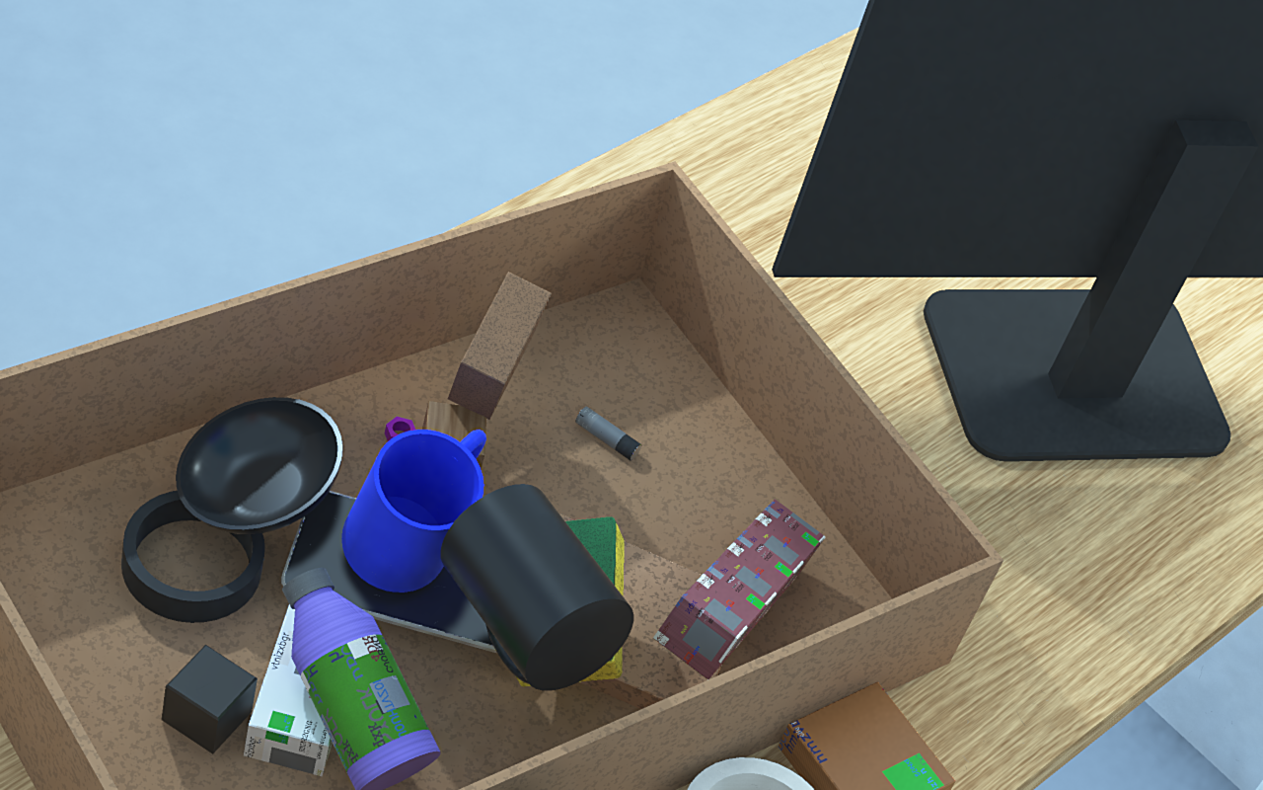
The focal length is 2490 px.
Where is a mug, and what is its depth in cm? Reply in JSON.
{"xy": [420, 494], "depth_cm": 165.3}
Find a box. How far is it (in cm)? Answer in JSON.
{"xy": [738, 589], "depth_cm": 162.1}
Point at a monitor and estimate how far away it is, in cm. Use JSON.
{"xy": [1049, 190], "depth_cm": 176.6}
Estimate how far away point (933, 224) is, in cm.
177.1
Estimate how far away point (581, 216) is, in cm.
180.8
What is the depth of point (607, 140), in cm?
301.5
